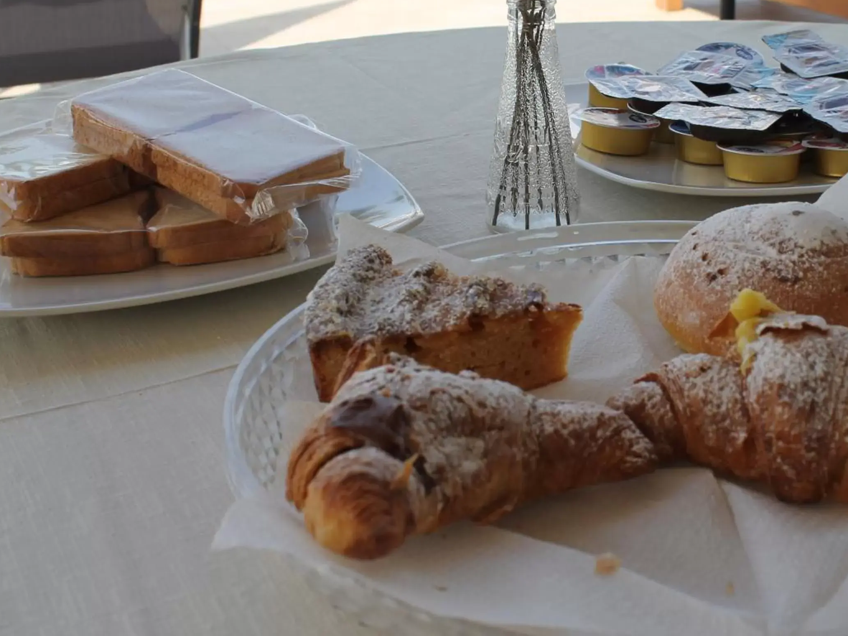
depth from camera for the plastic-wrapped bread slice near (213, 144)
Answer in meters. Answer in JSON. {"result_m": 0.868}
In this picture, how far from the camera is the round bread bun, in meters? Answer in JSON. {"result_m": 0.721}
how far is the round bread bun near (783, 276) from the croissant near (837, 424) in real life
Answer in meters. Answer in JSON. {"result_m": 0.103}
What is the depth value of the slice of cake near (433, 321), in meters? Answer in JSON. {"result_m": 0.701}
